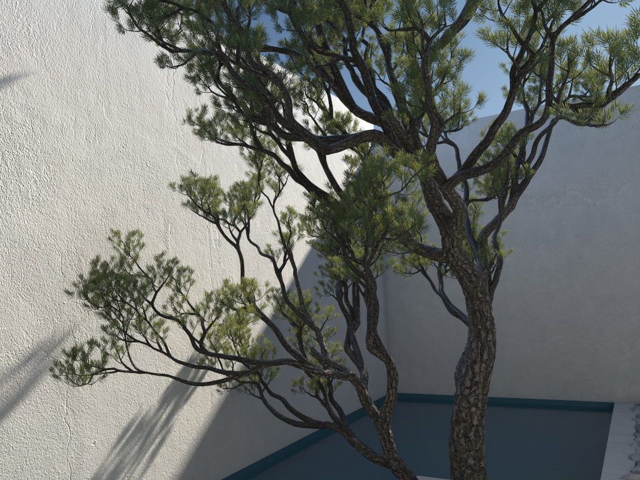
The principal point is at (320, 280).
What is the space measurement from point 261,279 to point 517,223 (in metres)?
2.68

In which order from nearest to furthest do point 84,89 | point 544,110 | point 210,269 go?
point 544,110 < point 84,89 < point 210,269

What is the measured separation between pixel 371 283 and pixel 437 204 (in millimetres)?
569

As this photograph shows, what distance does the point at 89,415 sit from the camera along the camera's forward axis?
108 inches

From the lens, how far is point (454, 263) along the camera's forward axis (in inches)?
105

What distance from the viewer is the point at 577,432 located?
4256mm

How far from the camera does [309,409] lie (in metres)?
4.53

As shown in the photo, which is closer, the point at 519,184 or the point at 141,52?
the point at 519,184

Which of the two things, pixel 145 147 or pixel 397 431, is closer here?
pixel 145 147

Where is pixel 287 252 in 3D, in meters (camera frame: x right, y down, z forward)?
(-0.18, -0.16, 3.09)

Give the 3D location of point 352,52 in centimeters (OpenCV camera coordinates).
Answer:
(13, -89, 215)

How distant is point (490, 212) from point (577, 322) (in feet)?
4.25

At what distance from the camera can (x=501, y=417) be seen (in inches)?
191

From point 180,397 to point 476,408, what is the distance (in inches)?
68.2

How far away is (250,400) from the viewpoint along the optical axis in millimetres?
3869

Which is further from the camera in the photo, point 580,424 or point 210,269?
point 580,424

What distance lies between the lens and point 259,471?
3.82m

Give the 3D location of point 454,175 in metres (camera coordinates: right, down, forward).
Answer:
(0.50, -0.39, 2.05)

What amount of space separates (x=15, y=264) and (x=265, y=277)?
191 centimetres

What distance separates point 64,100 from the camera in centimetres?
274

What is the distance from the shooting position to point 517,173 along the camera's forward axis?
9.53 feet

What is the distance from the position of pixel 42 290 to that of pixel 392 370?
1701 millimetres

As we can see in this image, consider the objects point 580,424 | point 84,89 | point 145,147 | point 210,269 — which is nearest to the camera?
point 84,89
